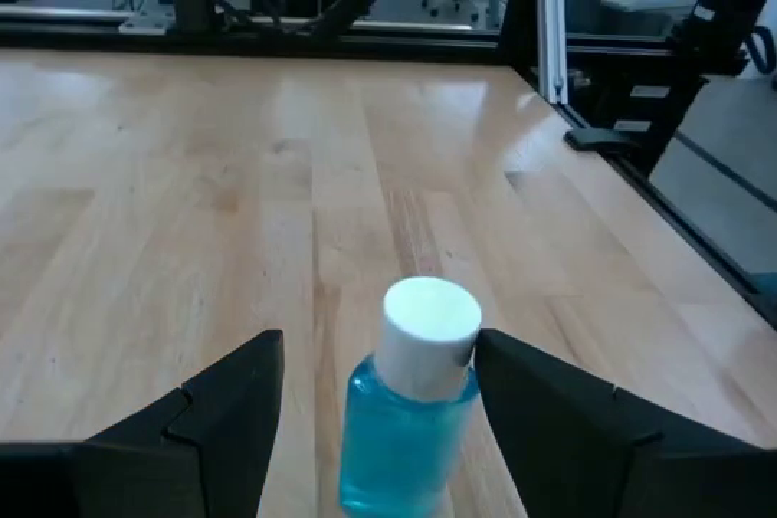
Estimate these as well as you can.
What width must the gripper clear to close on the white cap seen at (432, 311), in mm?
about 20 mm
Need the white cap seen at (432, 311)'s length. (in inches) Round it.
about 1 in
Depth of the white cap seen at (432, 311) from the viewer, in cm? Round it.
about 11 cm
